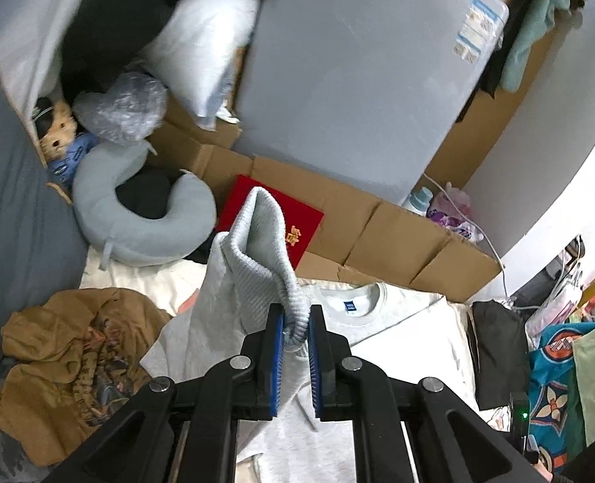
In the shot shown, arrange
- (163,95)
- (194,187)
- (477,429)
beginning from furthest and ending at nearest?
(194,187), (163,95), (477,429)

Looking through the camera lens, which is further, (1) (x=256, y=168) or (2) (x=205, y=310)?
(1) (x=256, y=168)

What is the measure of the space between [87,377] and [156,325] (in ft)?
0.498

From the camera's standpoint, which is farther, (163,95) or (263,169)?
(263,169)

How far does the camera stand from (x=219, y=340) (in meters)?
0.157

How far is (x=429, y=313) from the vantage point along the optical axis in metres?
0.608

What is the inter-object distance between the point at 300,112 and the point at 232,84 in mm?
148

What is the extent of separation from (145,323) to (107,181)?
0.845ft

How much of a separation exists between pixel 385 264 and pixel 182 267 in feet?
1.655

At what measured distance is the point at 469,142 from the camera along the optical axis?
2.237 ft

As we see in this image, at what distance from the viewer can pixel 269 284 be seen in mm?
123

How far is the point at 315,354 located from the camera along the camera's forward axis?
0.271ft

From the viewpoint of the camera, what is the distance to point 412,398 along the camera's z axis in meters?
0.062

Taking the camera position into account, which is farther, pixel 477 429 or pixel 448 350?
pixel 448 350

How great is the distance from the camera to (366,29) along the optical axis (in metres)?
0.340

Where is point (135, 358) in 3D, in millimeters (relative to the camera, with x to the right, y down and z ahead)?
(-244, 175, 309)

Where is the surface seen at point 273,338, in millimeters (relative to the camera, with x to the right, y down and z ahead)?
(-9, 36, 91)

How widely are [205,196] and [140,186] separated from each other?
139 millimetres

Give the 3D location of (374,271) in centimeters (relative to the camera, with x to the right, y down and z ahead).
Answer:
(21.2, 8.2, 69.4)

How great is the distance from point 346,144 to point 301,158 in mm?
103

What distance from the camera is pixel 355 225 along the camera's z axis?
62.5 centimetres

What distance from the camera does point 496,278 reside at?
621mm

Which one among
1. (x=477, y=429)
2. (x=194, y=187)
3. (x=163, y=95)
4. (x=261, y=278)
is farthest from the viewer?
(x=194, y=187)
